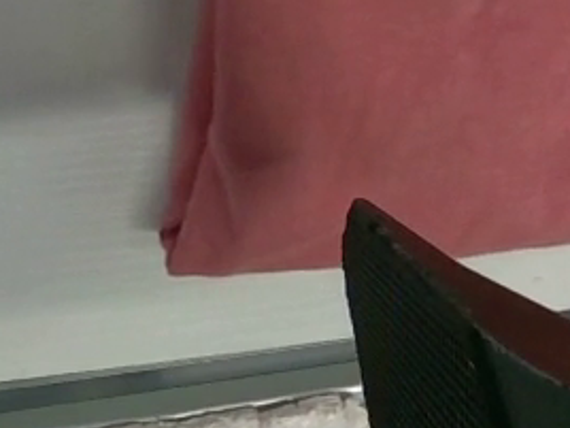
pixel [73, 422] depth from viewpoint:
23.2 cm
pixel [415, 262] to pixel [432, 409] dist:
2.2 cm
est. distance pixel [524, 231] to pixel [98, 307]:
10.8 cm
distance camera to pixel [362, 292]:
14.1 cm
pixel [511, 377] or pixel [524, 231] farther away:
pixel [524, 231]
